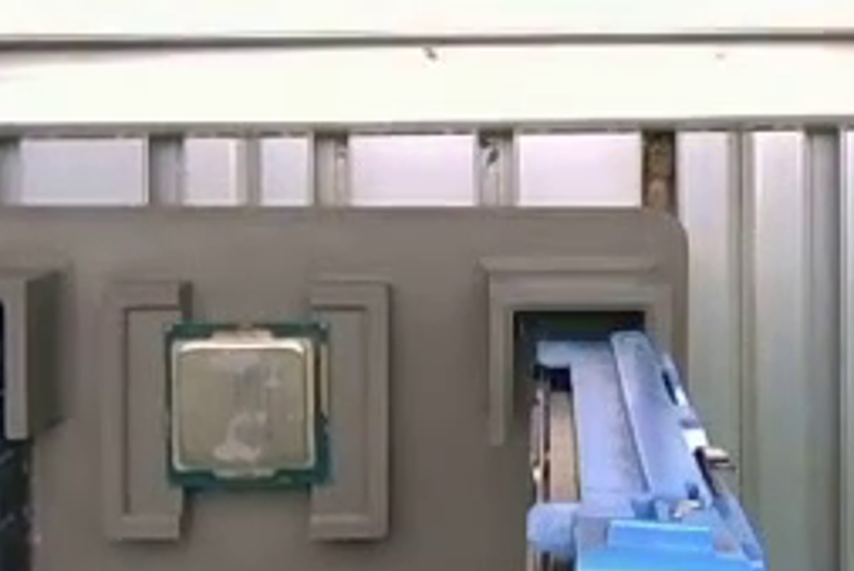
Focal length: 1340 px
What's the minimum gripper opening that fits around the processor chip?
~0.03 metres.

